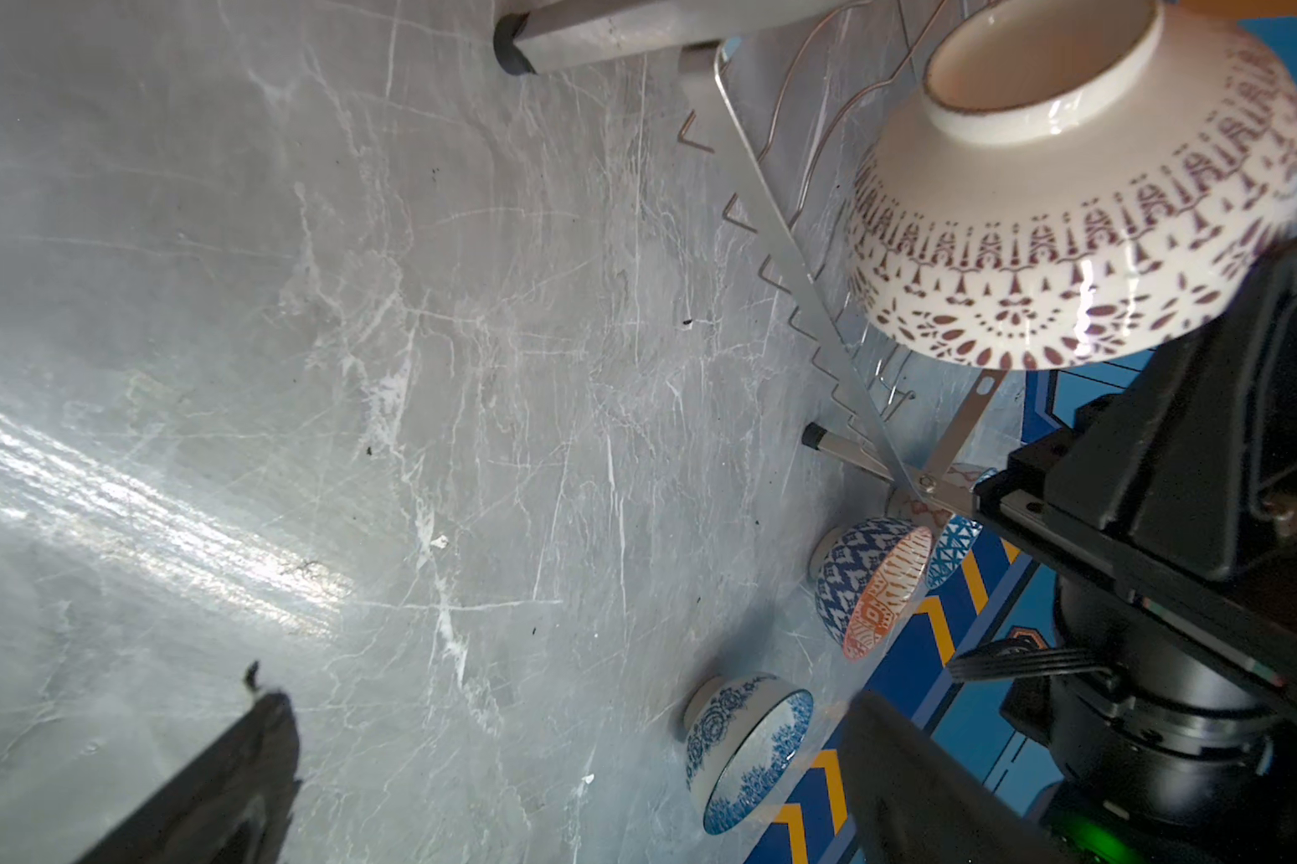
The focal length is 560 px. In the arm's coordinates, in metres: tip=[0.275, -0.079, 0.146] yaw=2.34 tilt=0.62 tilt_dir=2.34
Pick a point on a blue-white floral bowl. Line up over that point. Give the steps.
Blue-white floral bowl: pixel (747, 719)
Spot straight below the gripper: (333, 411)
Offset right in the picture ≈ 0.212 m
Offset up in the picture ≈ -0.265 m
Picture right, in the arm's axes = (cos(yaw), sin(yaw)) = (cos(2.34), sin(2.34)) = (-0.696, 0.718)
Picture up, in the arm's axes = (-sin(yaw), cos(yaw)) = (-0.718, -0.696)
Move = offset right * picture right + offset up * picture up = 0.212 * (-0.696, 0.718) + (-0.265) * (-0.718, -0.696) = (0.043, 0.337) m
Target = tip + move = (0.275, -0.079) + (0.043, 0.337) = (0.318, 0.258) m
Length of the move = sqrt(0.043^2 + 0.337^2) = 0.340 m
Lined up before moving (within 0.02 m)? 0.340 >= 0.02, so no
